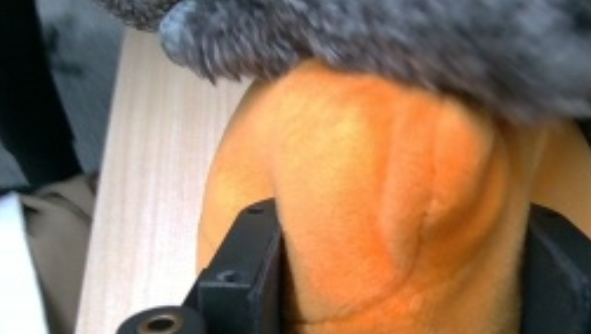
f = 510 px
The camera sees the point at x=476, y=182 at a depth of 7.2 cm.
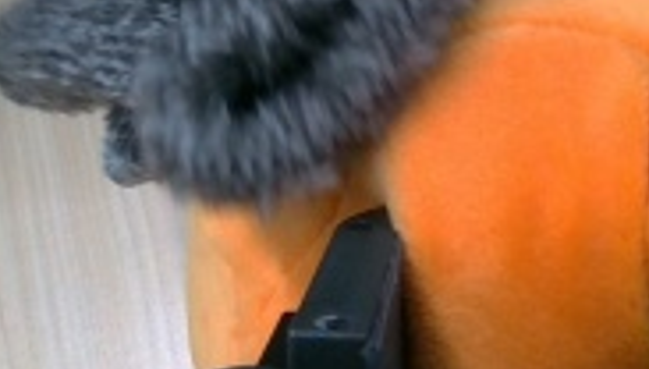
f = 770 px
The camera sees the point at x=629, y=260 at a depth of 8.1 cm.
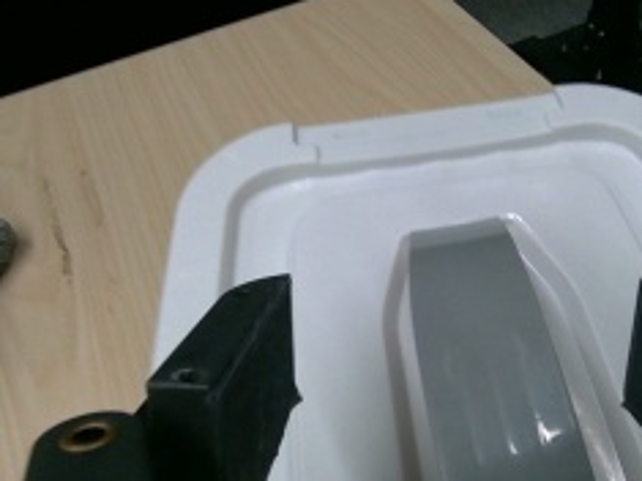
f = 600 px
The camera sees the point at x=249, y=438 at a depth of 7.9 cm.
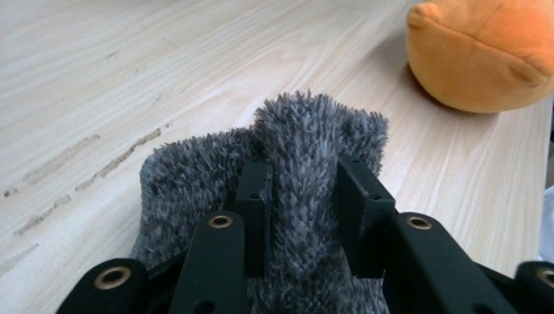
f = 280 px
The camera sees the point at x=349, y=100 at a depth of 24.8 cm.
